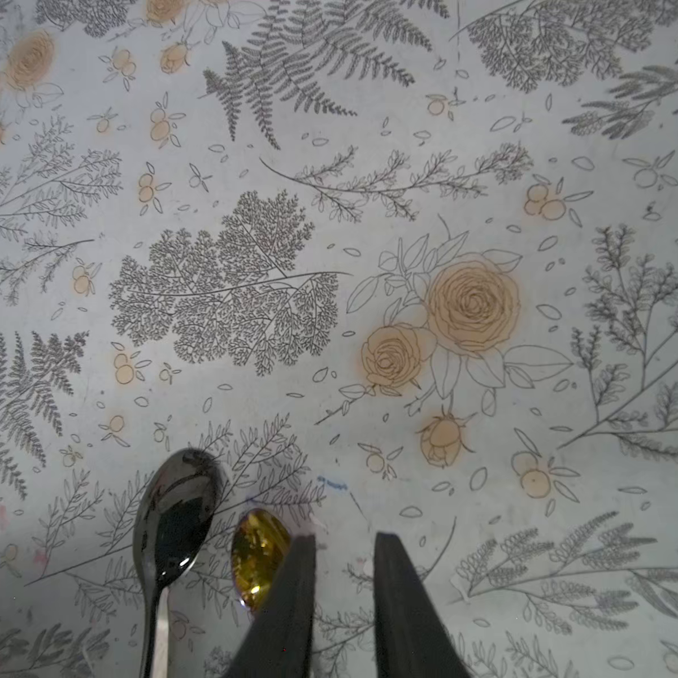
the spoon @ x=181, y=498 offset left or right: 7.4 cm to the left
fingertips to the spoon @ x=181, y=498 along approach axis: 6.0 cm
